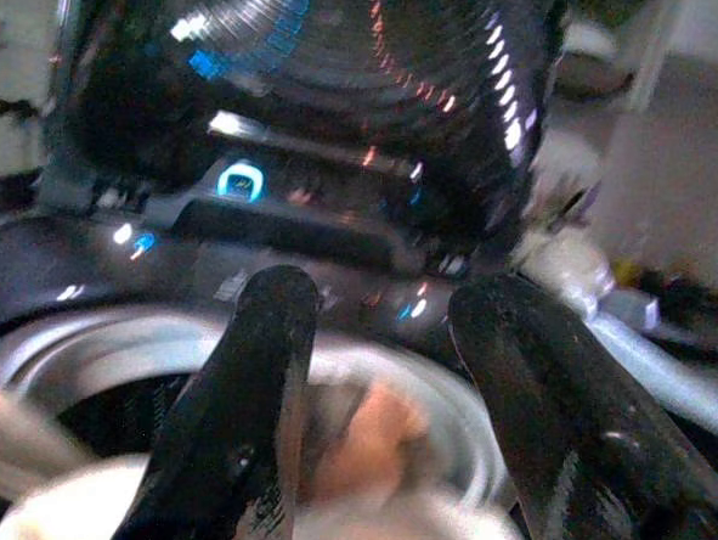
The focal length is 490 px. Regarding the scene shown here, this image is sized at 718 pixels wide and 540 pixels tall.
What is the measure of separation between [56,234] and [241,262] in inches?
7.18

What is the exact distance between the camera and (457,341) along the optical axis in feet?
0.334

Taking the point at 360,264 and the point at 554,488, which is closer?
the point at 554,488

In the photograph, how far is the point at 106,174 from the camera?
47.8 cm

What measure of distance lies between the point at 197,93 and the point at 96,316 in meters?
0.249

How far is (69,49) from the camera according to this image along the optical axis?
43.2 cm

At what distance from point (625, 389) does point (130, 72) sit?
0.498 meters

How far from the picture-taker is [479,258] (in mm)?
539

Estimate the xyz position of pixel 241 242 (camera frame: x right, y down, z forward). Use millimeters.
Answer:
(-127, -30, 523)

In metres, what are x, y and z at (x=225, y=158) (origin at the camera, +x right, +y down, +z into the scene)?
(-0.135, -0.112, 0.487)

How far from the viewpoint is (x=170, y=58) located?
0.450 m

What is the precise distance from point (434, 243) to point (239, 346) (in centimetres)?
48.0

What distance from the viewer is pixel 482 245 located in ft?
1.755

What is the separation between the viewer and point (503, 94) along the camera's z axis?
0.482 metres

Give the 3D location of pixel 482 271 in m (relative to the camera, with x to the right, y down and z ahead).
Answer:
(0.136, 0.002, 0.544)

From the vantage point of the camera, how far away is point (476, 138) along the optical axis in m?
0.486

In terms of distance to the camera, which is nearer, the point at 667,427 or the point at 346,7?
the point at 667,427

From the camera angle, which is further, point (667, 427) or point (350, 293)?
point (350, 293)

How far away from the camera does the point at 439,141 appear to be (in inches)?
19.29
